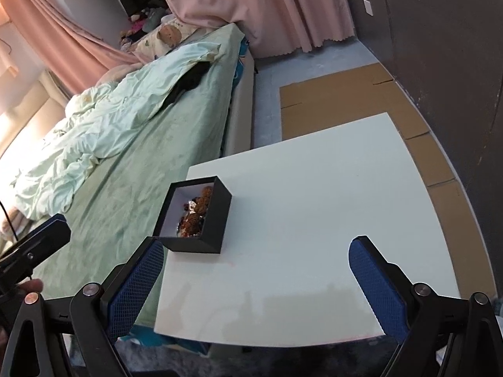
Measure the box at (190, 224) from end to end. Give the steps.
True size ~ 13.1 cm
Edges: (185, 252), (200, 178)
Apparent size = sqrt((200 - 185)**2 + (252 - 178)**2) = 76 px
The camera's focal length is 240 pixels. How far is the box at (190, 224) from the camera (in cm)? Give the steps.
Depth = focal length * true size / apparent size = 240 * 13.1 / 76 = 41.4 cm
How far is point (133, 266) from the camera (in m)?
0.09
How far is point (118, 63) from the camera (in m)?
1.65
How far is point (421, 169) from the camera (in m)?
0.74
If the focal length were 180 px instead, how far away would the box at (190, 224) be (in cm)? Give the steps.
Depth = focal length * true size / apparent size = 180 * 13.1 / 76 = 31.0 cm
